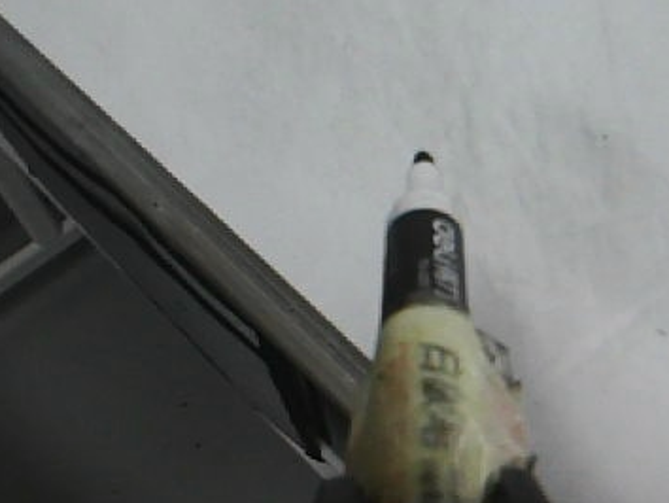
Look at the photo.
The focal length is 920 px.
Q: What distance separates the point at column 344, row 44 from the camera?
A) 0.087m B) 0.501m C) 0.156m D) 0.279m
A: D
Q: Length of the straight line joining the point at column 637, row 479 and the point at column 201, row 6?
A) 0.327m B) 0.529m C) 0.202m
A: C
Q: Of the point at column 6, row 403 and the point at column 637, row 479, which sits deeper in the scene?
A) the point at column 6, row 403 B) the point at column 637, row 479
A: A
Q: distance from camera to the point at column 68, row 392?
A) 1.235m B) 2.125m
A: A
